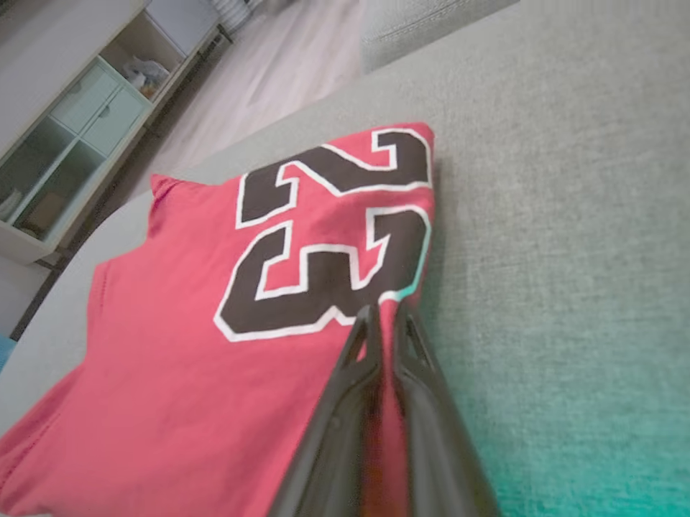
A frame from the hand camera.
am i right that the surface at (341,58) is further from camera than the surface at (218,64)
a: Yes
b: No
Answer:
b: No
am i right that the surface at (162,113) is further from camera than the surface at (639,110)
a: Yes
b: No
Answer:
a: Yes
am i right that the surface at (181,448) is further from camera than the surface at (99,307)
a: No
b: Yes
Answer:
a: No
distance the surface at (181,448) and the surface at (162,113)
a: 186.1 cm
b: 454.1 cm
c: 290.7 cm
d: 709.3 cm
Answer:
c: 290.7 cm
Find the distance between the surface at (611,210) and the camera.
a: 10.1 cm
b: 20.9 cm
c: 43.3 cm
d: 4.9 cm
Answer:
a: 10.1 cm
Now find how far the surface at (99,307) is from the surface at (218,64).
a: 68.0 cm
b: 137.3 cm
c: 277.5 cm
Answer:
c: 277.5 cm
